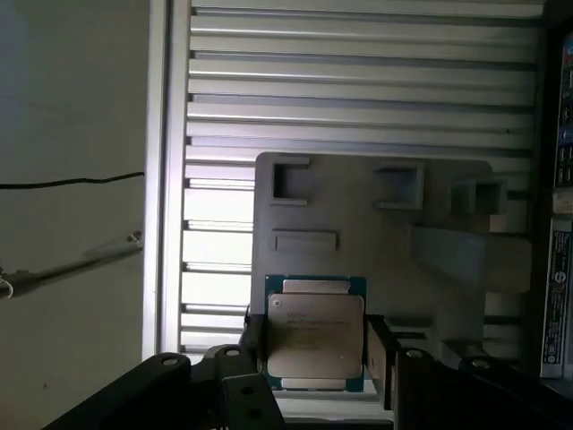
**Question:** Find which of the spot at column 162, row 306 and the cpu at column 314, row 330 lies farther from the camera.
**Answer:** The spot at column 162, row 306

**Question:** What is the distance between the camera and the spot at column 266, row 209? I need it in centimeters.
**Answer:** About 32.4 cm

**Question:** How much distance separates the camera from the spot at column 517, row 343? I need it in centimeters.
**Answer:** About 33.3 cm

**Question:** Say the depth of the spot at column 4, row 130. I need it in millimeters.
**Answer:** About 1133 mm

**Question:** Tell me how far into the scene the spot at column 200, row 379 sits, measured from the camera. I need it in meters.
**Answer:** About 0.105 m

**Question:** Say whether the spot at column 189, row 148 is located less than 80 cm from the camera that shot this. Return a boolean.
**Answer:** True

